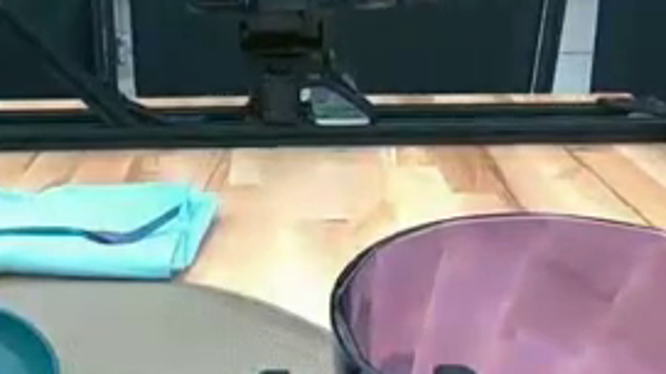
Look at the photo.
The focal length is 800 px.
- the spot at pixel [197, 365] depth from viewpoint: 402 mm
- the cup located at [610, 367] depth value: 174 mm
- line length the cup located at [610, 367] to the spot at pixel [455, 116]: 654 mm
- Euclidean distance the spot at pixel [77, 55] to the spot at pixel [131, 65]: 105 mm
